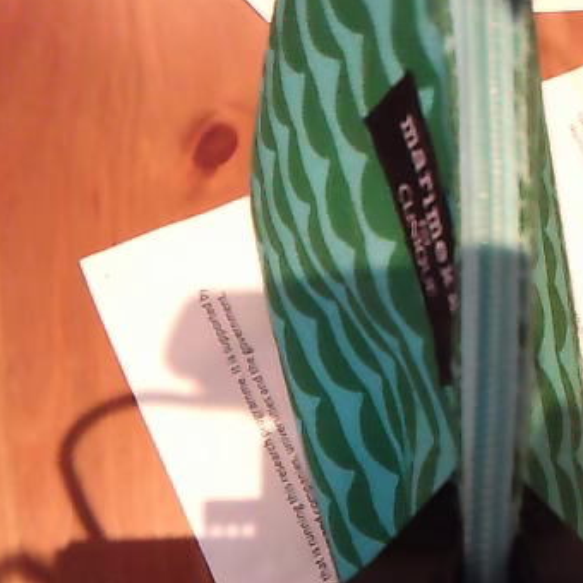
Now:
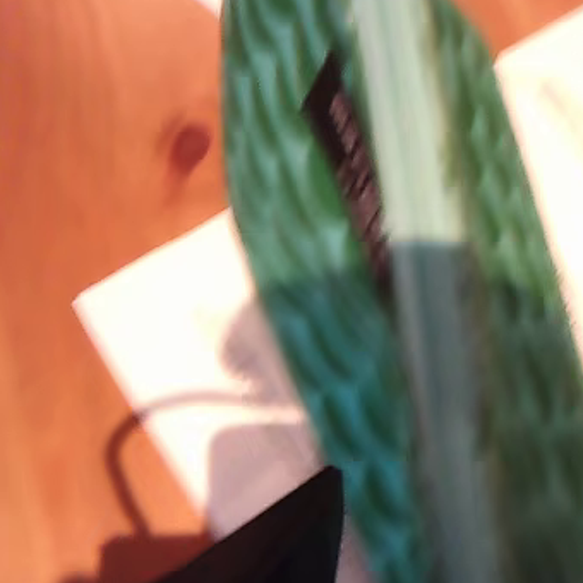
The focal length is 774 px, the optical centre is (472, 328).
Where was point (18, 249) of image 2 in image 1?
[31, 225]
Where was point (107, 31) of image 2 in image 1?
[144, 16]
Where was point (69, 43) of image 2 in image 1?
[105, 24]
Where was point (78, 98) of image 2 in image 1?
[108, 81]
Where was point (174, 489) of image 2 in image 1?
[158, 481]
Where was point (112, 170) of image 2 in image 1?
[134, 158]
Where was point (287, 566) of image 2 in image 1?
on the gripper
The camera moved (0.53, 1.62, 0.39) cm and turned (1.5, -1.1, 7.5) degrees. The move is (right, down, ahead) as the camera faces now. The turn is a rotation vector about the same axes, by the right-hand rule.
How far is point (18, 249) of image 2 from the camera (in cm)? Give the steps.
Match in image 1: (31, 225)
Lens distortion: small
Without the rotation = (31, 225) rotated by (-1.5, 1.1, -7.5) degrees = (43, 303)
Disparity in y = 303 - 249 = 54 px
Pixels from centre = 303 - 328 = -25 px
Depth = (focal length * move down - pixels from centre * move ahead) / disparity = (774 * 1.62 - (-25) * 0.39) / 54 = (1253.88 - (-9.75)) / 54 = 1263.63 / 54 = 23.4 cm
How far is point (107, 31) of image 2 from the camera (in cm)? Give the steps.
Match in image 1: (144, 16)
Lens distortion: small
Without the rotation = (144, 16) rotated by (-1.5, 1.1, -7.5) degrees = (129, 85)
Disparity in y = 85 - 31 = 54 px
Pixels from centre = 85 - 328 = -243 px
Depth = (focal length * move down - pixels from centre * move ahead) / disparity = (774 * 1.62 - (-243) * 0.39) / 54 = (1253.88 - (-94.77)) / 54 = 1348.65 / 54 = 25.0 cm
